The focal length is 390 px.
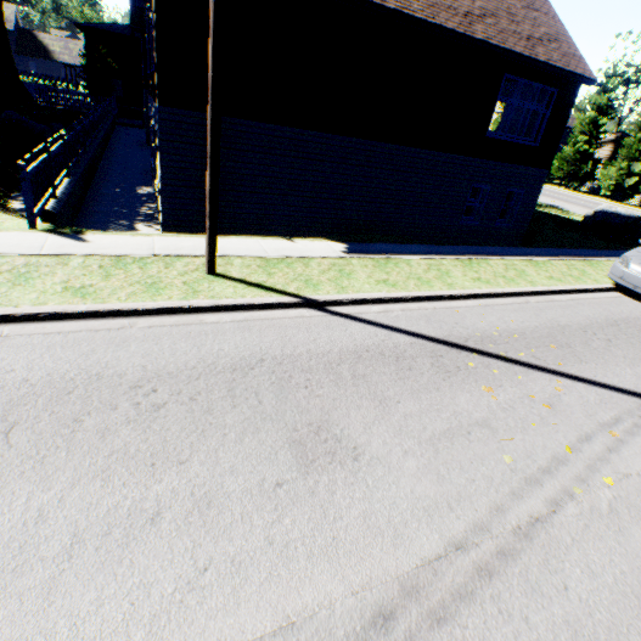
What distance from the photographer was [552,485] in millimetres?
3941

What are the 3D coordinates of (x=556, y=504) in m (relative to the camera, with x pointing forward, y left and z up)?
(3.74, -2.31, -1.79)

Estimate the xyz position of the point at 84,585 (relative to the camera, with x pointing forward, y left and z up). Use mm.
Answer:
(2719, 1533, -1730)

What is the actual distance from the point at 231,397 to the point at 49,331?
103 inches

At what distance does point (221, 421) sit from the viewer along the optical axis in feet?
13.6

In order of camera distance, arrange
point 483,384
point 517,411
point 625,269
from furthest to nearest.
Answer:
point 625,269 > point 483,384 > point 517,411

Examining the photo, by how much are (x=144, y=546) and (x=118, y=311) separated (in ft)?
11.7

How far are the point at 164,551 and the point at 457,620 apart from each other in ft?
7.03

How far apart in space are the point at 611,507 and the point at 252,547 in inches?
137

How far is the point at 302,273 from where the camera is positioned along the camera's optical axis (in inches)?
308

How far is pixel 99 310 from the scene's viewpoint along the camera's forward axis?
556 cm

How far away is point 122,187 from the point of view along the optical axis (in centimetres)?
1606

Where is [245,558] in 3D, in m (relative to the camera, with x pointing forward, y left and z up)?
(2.98, 0.54, -1.75)

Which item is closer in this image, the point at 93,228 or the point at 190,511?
the point at 190,511

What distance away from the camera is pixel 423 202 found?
1438cm

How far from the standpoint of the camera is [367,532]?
3273 mm

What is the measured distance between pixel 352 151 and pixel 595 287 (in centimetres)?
821

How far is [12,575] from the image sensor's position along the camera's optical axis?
8.94 ft

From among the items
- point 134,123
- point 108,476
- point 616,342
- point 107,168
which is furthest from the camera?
point 134,123

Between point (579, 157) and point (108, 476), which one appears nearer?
point (108, 476)

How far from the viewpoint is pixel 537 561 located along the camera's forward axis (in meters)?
3.21

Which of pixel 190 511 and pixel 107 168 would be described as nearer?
pixel 190 511

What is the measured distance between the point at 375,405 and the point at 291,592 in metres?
2.25
